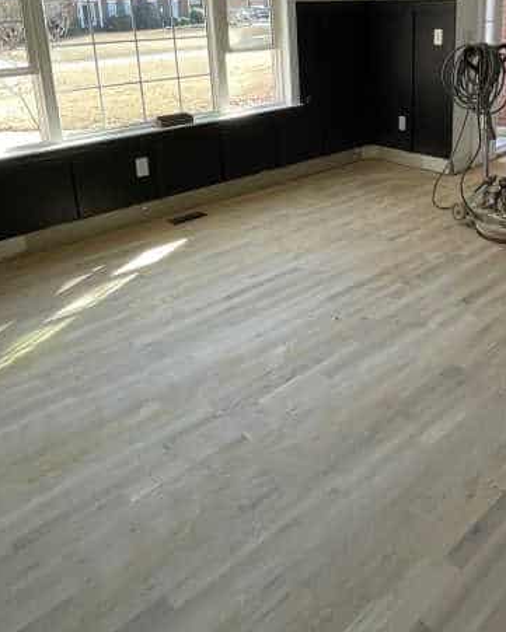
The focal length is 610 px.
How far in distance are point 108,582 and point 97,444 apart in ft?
1.87

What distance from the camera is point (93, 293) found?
3.46m

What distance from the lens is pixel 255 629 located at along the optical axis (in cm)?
175

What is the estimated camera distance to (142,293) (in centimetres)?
340

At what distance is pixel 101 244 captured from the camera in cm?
405

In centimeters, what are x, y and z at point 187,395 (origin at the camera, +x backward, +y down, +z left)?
(-260, 27, 23)

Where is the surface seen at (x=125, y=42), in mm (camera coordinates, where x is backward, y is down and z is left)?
(-3922, -1834, 853)

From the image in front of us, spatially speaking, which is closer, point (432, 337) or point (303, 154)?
point (432, 337)

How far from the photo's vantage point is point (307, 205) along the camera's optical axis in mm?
4428

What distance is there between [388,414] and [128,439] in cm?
94

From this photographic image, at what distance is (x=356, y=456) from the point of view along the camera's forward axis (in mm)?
2194

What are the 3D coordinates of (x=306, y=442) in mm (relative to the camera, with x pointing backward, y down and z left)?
(-2284, 409, -206)

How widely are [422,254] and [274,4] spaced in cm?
244

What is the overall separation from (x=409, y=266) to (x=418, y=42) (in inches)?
94.8

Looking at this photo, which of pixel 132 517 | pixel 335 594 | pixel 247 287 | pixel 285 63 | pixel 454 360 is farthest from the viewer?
pixel 285 63

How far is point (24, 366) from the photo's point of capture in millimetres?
2902

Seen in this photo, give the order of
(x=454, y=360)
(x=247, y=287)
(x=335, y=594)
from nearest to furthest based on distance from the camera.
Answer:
(x=335, y=594) → (x=454, y=360) → (x=247, y=287)

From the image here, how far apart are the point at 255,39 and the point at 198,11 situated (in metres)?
0.53

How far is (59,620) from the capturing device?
1865 mm

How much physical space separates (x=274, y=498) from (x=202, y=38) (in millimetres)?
3348

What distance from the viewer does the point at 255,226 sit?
412 centimetres

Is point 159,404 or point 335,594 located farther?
point 159,404

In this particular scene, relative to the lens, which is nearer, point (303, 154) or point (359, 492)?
point (359, 492)
